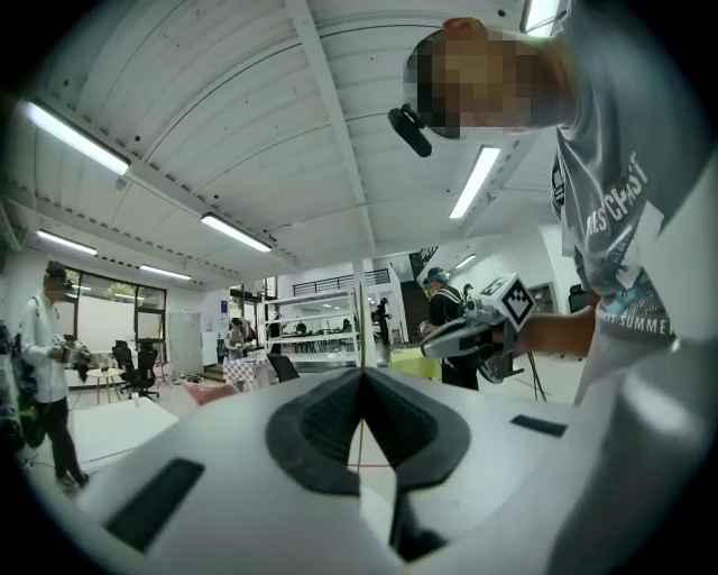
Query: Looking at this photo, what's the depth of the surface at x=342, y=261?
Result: around 3.71 meters
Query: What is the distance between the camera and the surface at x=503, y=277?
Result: around 0.24 meters
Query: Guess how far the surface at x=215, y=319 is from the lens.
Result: around 4.41 meters
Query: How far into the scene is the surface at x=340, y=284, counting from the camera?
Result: around 4.71 meters
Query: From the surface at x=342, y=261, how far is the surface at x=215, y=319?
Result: around 4.57 meters
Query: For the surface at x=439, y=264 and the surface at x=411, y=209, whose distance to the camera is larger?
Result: the surface at x=439, y=264
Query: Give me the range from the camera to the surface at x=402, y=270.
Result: around 5.25 meters
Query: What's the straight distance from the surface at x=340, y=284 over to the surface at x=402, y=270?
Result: around 2.02 meters
